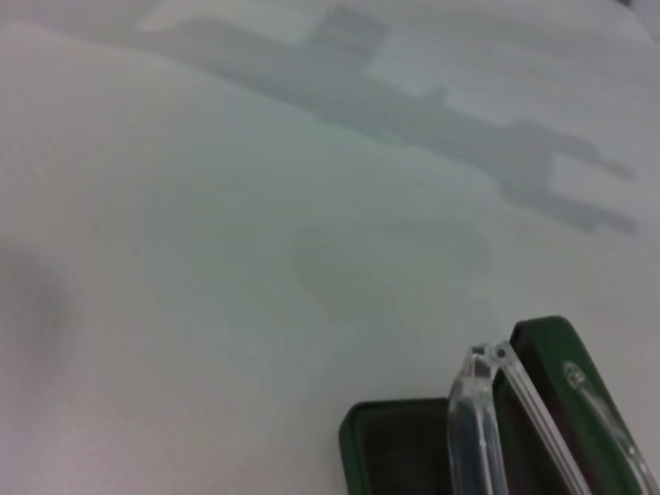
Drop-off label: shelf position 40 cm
Prompt: In this photo, does the case at (387, 447) lie less than 10 cm from the point the shot was taken from?
Response: Nope.

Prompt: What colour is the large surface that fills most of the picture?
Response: It is a pale greyish white.

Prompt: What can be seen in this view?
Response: There is a dark green, case-like object with clear plastic pieces, and a grey shadow on a pale surface.

Prompt: What is the depth value of the green lid at (562, 383) (cm)? Number only.
Response: 20.0

Prompt: What distance separates the green lid at (562, 383) from the case at (387, 447) (cm)? Number only.
Response: 7.3

Prompt: How far apart, point to point, are the spot at pixel (602, 448) and the spot at pixel (364, 26) (cm)? Number only.
Response: 36.9

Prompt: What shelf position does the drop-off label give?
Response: 40 cm

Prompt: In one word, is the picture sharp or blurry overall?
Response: Blurry

